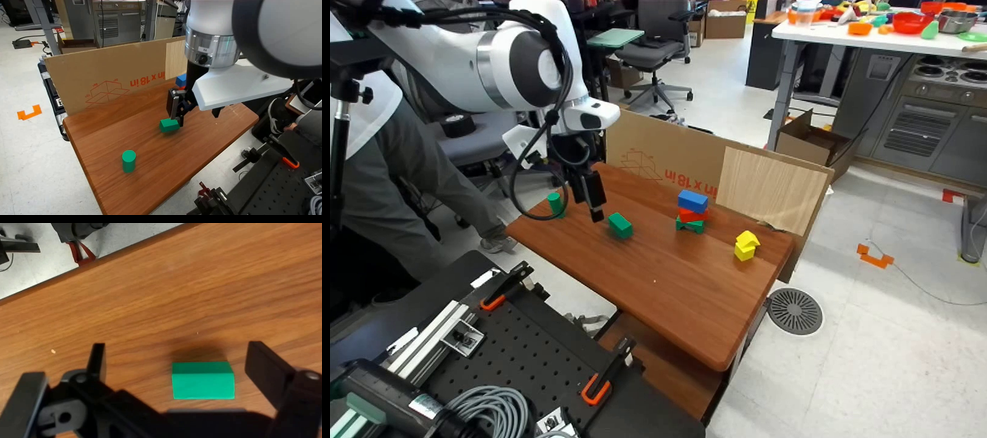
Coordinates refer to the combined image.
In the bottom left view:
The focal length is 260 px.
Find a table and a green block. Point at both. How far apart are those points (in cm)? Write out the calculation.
Table: pixel (133, 310), depth ~ 28.1 cm
Green block: pixel (203, 385), depth ~ 26.3 cm
Difference in the image plane ~ 10.4 cm
Depth difference = 28.1 - 26.3 = 1.8 cm
Straight-line distance = sqrt(difference in the image plane**2 + depth difference**2) = sqrt(10.4**2 + 1.8**2) = 10.6 cm
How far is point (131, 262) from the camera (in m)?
0.266
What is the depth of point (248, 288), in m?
0.256
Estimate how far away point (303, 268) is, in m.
0.244
